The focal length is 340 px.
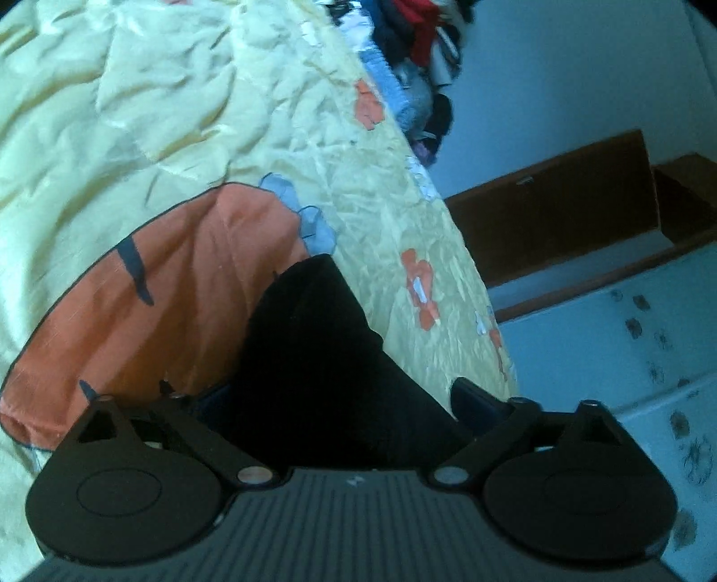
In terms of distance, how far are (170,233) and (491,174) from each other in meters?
2.499

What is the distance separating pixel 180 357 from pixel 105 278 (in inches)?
1.76

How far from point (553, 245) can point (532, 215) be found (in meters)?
0.318

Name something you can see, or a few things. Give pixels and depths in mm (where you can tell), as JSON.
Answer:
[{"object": "tiled floor", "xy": [628, 358], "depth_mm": 971}, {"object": "yellow quilt", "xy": [179, 112], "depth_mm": 144}, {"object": "black pants", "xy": [314, 358]}]

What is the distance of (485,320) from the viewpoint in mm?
674

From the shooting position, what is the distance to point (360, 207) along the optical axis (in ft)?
1.024

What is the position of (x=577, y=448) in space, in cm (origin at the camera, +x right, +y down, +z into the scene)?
(5.3, 3.5, 6.1)

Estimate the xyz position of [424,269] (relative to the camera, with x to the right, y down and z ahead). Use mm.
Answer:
(88, -40, 417)

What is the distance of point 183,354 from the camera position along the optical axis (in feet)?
0.400

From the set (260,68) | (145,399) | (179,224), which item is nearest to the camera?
(145,399)

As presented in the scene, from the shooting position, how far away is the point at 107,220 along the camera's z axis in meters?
0.103

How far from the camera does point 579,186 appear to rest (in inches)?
77.58

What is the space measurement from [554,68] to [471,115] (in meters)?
0.753

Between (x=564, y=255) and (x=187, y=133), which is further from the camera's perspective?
(x=564, y=255)

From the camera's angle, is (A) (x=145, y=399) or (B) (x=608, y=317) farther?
(B) (x=608, y=317)

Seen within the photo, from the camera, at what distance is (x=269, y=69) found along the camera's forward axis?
0.234m

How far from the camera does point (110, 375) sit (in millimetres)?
92

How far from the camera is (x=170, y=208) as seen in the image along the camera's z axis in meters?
0.131
